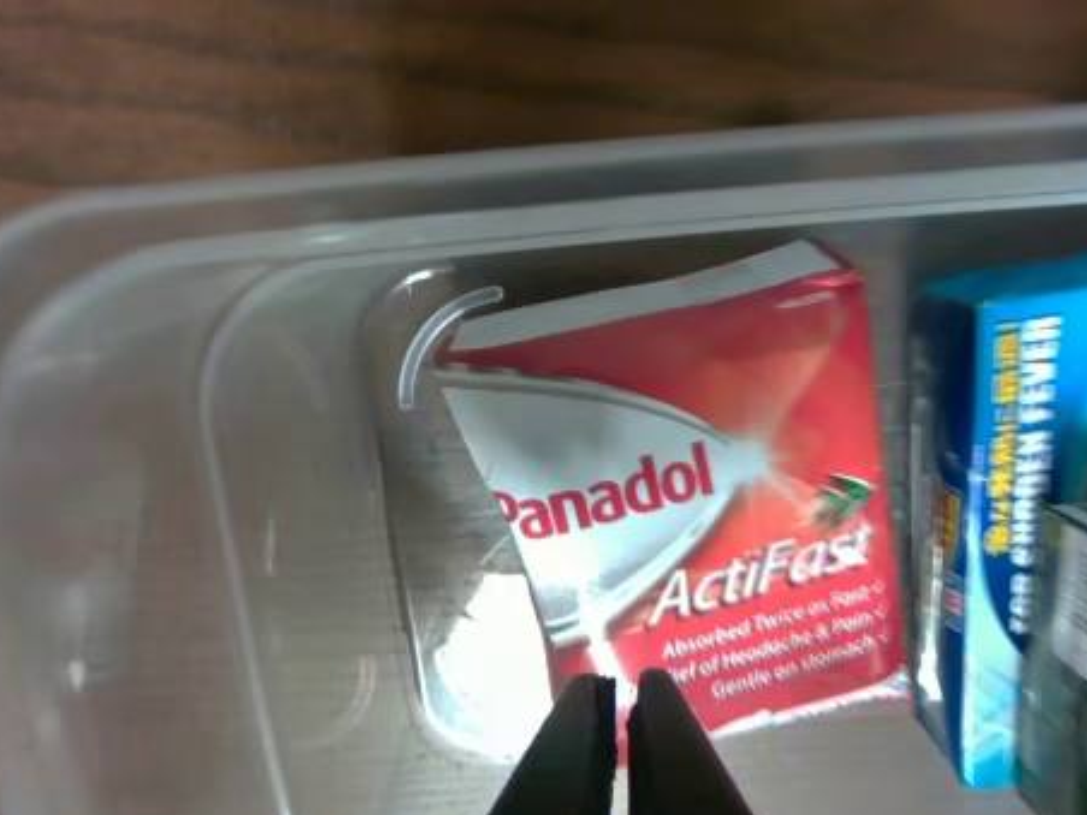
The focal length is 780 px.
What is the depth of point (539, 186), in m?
0.150
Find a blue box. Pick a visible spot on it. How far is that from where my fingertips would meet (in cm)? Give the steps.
Where the fingertips would meet: at (598, 711), depth ≈ 9.5 cm
Blue box: at (1018, 325), depth ≈ 13.6 cm
Ahead = object depth - fingertip depth = 13.6 - 9.5 = 4.1 cm
Right of the fingertips ≈ 7.3 cm
Down from the fingertips ≈ -5.3 cm
Straight-line distance = √(ahead² + right² + down²) = √(4.1² + 7.3² + (-5.3)²) = 9.9 cm
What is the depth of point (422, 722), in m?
0.178
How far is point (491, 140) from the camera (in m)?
0.147
